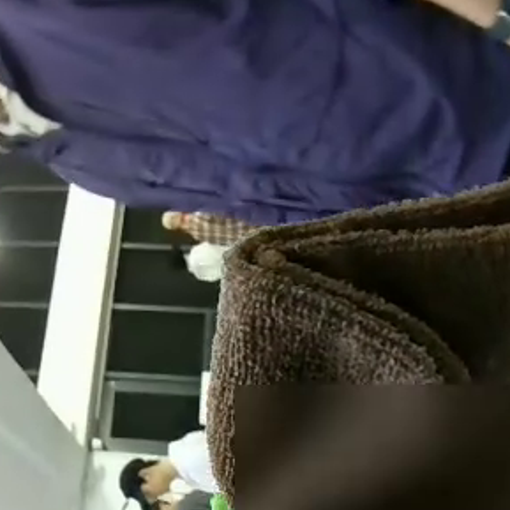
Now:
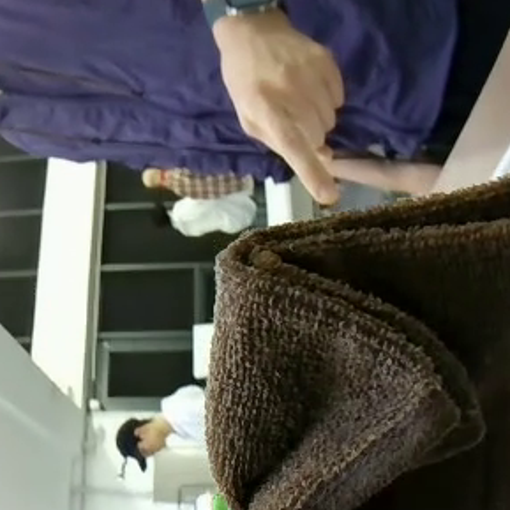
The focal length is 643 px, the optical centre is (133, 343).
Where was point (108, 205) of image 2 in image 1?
[125, 244]
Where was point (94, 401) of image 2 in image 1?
[96, 440]
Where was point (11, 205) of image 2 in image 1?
[28, 235]
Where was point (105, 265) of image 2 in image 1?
[117, 304]
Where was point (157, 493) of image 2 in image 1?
out of view
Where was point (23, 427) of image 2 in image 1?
[26, 461]
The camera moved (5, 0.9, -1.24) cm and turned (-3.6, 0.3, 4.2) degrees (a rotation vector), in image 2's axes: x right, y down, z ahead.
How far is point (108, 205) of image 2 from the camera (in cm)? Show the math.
In image 1: (125, 244)
Lens distortion: small
Without the rotation = (125, 244) rotated by (3.6, -0.3, -4.2) degrees = (113, 203)
Disparity in x = 113 - 108 = 5 px, too small to triangulate
Depth ≈ 704.7 cm
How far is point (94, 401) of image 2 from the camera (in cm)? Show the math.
In image 1: (96, 440)
Lens distortion: small
Without the rotation = (96, 440) rotated by (3.6, -0.3, -4.2) degrees = (99, 402)
Disparity in x = 99 - 94 = 5 px, too small to triangulate
Depth ≈ 654.8 cm
